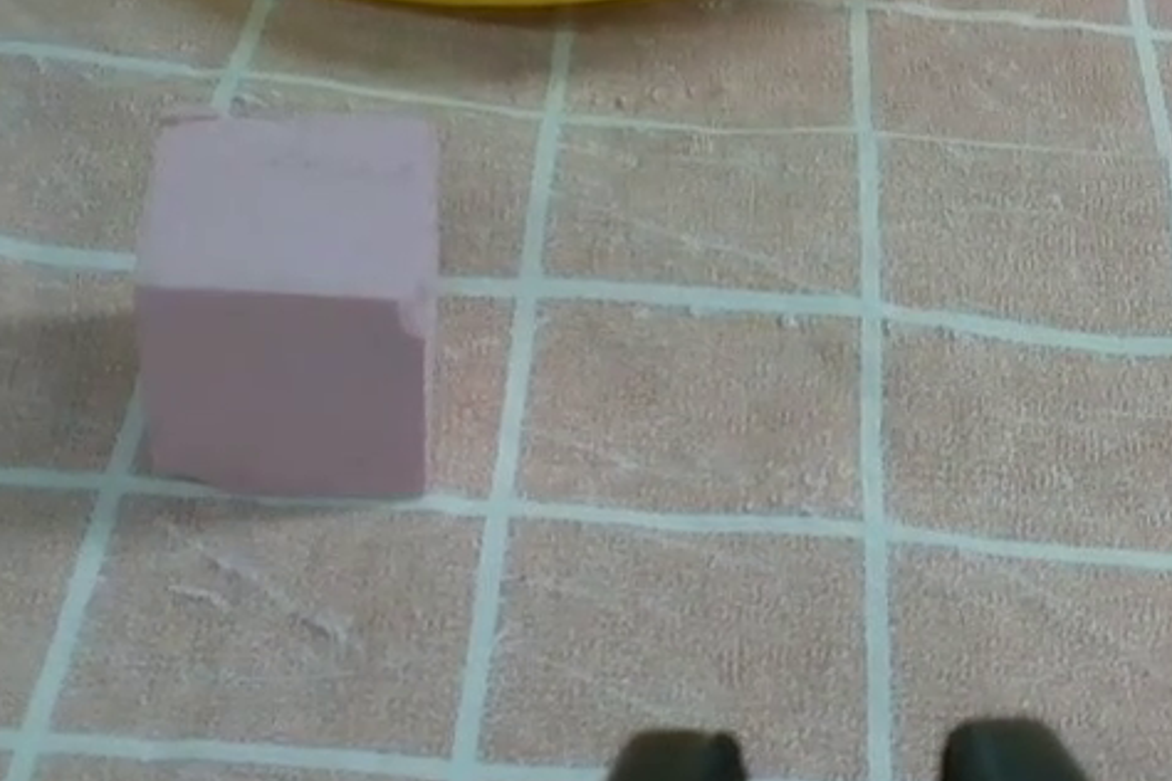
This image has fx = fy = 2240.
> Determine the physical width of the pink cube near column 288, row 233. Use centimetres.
3.4 cm
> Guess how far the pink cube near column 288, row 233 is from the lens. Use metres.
0.267 m
